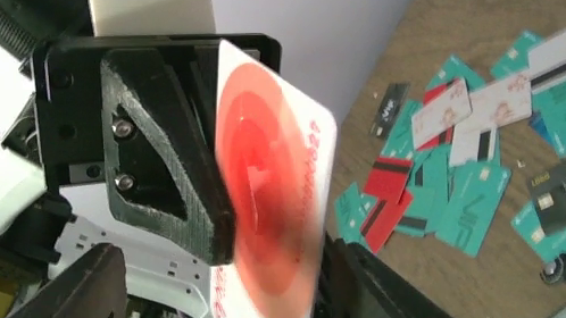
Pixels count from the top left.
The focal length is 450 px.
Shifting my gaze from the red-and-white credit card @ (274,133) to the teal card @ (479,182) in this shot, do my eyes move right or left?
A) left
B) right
B)
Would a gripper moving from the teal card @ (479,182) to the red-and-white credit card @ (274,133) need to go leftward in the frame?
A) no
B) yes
B)
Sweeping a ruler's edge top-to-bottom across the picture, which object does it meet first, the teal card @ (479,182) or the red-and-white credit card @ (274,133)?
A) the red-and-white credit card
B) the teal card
A)
